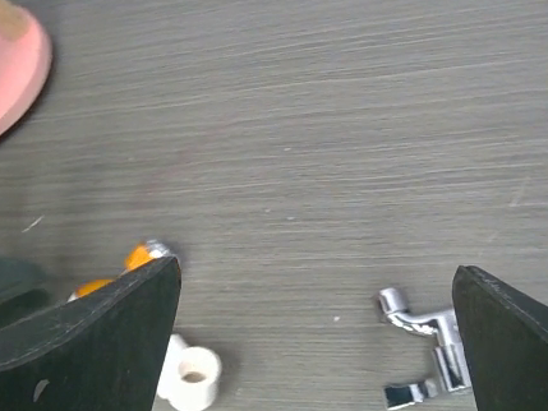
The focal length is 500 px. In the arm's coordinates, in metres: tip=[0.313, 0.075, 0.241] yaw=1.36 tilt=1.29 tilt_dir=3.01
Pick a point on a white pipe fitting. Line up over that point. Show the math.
White pipe fitting: pixel (190, 368)
Spot straight below the gripper: (399, 367)
Error right in the picture ≈ -0.144 m
Error up in the picture ≈ -0.001 m
Picture right, in the arm's axes = (cos(yaw), sin(yaw)) = (cos(1.36), sin(1.36)) = (0.209, 0.978)
Picture up, in the arm's axes = (-sin(yaw), cos(yaw)) = (-0.978, 0.209)
Move = error right × picture right + error up × picture up = -0.144 × (0.209, 0.978) + (-0.001) × (-0.978, 0.209) = (-0.029, -0.141) m
Goal = tip + move = (0.313, 0.075) + (-0.029, -0.141) = (0.284, -0.066) m
Length of the move = √((-0.029)² + (-0.141)²) = 0.144 m
Lined up to begin with (within 0.02 m)? 0.144 ≥ 0.02, so no
